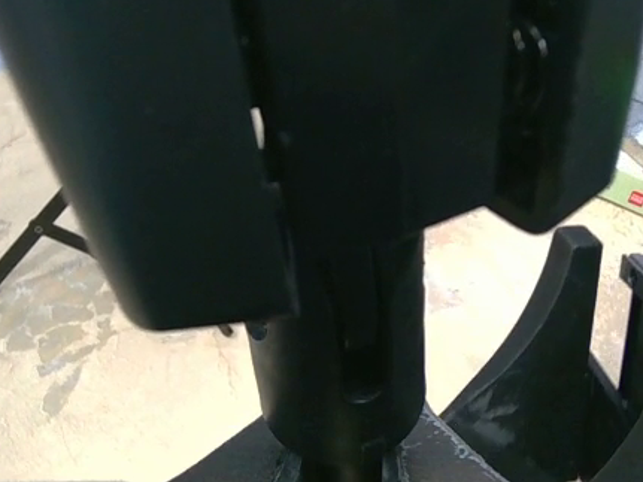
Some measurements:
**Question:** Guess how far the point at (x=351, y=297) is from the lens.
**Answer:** 7.6cm

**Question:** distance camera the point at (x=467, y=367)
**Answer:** 40.1cm

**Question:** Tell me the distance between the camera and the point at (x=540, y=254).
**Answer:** 48.5cm

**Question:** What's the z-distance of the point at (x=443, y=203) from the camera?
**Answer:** 6.4cm

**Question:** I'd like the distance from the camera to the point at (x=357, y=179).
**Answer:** 6.0cm

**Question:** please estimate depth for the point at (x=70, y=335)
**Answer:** 40.3cm

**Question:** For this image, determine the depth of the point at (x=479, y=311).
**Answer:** 43.6cm

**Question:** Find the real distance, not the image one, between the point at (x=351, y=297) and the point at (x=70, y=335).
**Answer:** 36.5cm

